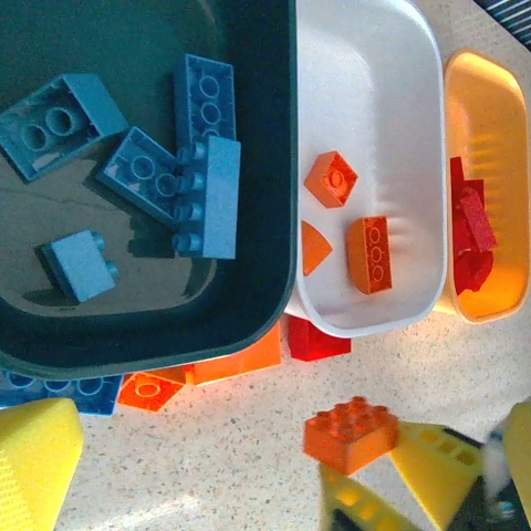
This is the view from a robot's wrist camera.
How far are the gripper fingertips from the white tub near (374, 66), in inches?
About 14.0 in straight-line.
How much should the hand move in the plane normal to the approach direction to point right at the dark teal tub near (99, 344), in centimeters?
Move 9.7 cm left and 6.1 cm down.
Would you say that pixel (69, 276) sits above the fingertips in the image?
Yes.
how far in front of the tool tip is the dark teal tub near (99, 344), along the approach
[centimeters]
Close to 10.5 cm.
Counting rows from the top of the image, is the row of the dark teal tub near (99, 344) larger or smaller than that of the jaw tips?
The row number is smaller for the dark teal tub near (99, 344).
